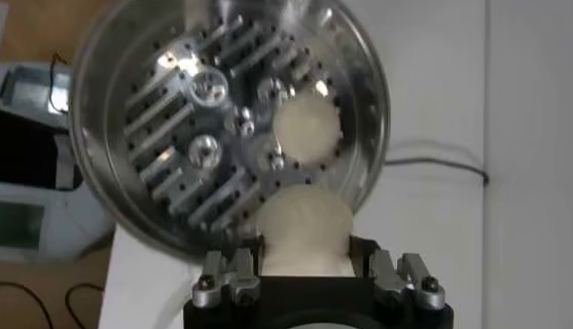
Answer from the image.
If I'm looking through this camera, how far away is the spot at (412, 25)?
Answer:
Depth: 23.6 in.
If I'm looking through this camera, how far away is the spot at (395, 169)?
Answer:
Depth: 22.0 in.
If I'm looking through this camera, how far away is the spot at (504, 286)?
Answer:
Depth: 20.7 in.
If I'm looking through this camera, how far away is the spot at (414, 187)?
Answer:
Depth: 22.0 in.
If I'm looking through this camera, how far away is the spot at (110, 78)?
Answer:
Depth: 13.8 in.
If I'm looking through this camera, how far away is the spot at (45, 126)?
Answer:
Depth: 34.5 in.
